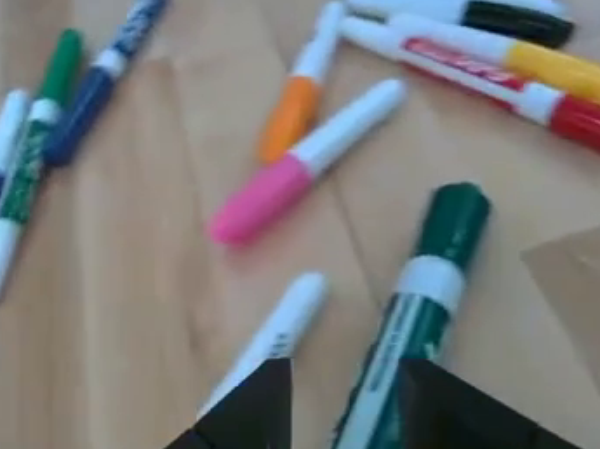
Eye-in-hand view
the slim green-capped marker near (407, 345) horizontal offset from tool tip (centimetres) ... right 1.6
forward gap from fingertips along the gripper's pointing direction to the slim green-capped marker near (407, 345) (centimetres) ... 2.7
